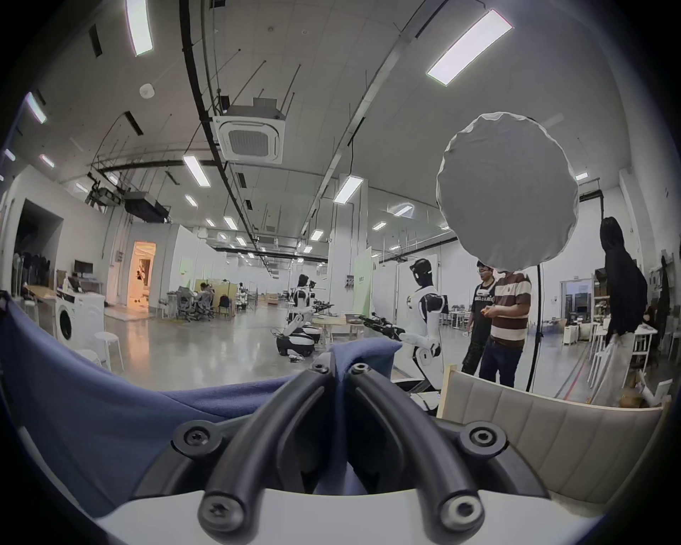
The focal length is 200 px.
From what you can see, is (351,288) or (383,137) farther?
(351,288)

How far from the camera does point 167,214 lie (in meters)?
5.271

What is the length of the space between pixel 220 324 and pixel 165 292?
2.320 m

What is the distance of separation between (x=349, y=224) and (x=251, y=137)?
451.1 cm

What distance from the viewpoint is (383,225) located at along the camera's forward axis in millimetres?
9219

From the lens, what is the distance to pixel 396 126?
400.5cm

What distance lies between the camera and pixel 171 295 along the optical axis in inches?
192.62

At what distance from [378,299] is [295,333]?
5.947ft

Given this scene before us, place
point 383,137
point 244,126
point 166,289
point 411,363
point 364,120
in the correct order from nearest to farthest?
point 244,126
point 411,363
point 364,120
point 383,137
point 166,289

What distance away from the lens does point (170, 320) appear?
14.790 feet

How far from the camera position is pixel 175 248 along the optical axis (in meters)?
5.355

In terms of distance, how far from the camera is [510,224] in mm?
776

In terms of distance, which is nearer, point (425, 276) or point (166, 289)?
point (425, 276)

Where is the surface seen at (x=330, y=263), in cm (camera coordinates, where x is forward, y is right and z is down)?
(627.0, -30.3, -28.5)

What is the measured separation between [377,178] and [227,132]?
543.4cm

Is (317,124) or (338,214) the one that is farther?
(338,214)

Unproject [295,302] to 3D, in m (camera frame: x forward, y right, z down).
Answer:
(3.758, -0.847, 0.562)

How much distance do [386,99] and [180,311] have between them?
7.894m

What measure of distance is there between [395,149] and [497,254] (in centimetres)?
529.7

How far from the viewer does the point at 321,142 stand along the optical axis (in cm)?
489.8

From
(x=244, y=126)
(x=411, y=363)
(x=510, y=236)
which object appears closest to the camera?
(x=510, y=236)

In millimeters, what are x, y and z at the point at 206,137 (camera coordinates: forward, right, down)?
(2470, -2317, -2357)

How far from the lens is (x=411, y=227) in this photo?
918.5cm
